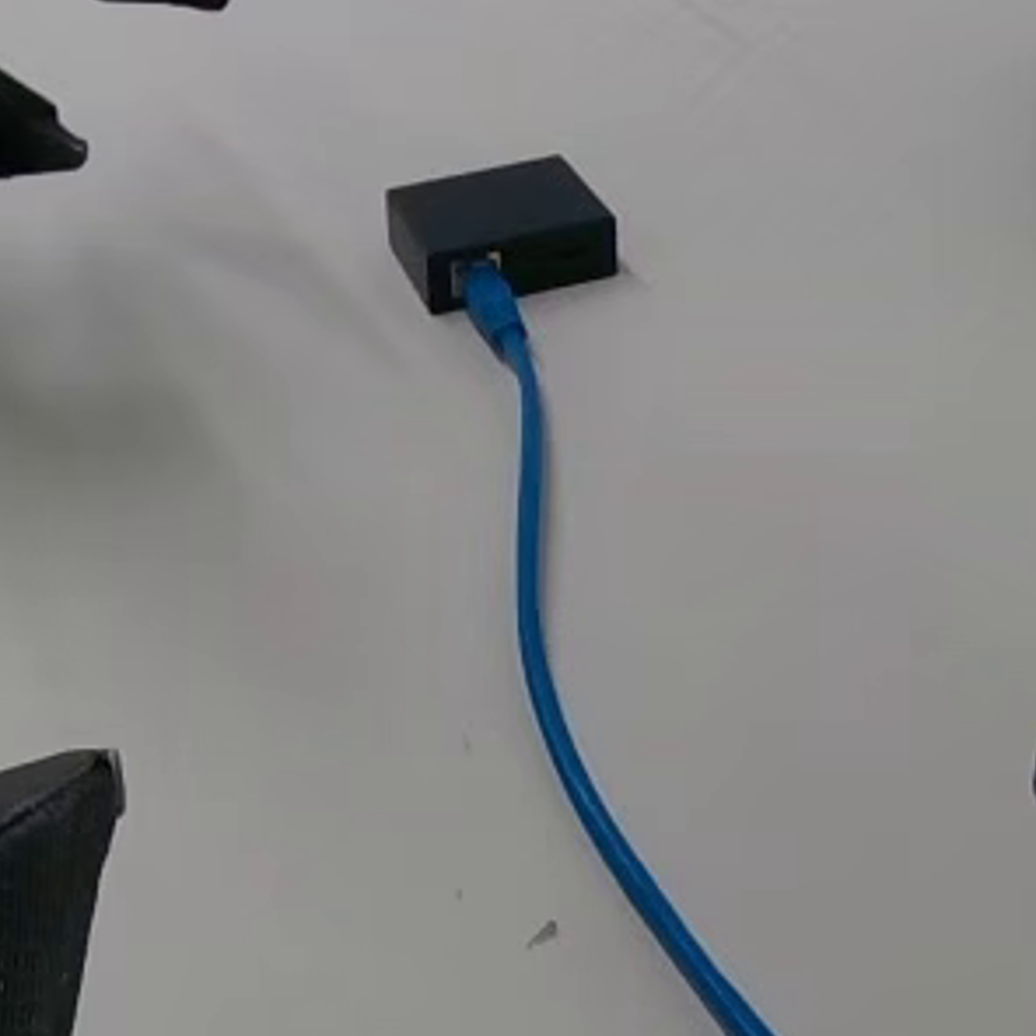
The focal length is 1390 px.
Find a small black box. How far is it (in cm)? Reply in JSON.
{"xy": [537, 218], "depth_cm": 37.1}
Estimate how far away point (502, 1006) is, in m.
0.223
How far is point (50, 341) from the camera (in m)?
0.379
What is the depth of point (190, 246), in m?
0.410
